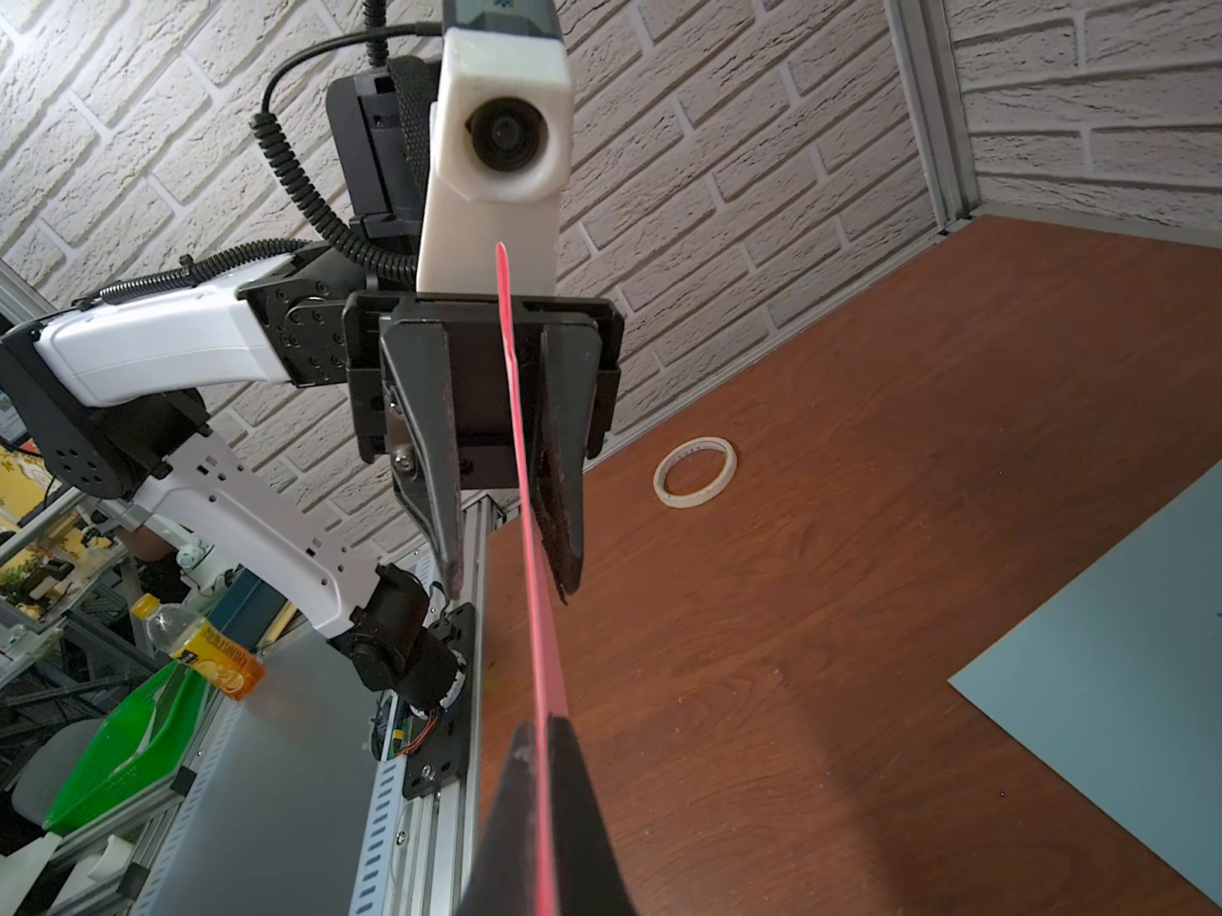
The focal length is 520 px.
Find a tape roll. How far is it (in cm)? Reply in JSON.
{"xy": [698, 446], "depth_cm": 58.5}
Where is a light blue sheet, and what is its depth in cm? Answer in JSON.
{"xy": [1152, 680], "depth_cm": 25.5}
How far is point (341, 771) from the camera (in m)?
0.557
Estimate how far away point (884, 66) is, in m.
0.585
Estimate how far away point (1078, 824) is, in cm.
23.8
